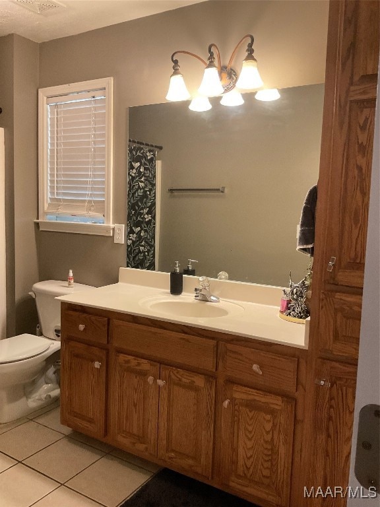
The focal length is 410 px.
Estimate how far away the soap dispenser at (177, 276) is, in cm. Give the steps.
Edge pixels: (176, 261), (176, 295)
Actual size ≈ 19.4 cm
Size in the image = 295 - 261 = 34 px
Depth = focal length * actual size / size in the image = 410 * 19.4 / 34 = 233.9 cm
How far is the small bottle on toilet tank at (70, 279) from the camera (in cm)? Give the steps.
Edge pixels: (70, 269), (70, 287)
Actual size ≈ 11.8 cm
Size in the image = 287 - 269 = 18 px
Depth = focal length * actual size / size in the image = 410 * 11.8 / 18 = 268.8 cm
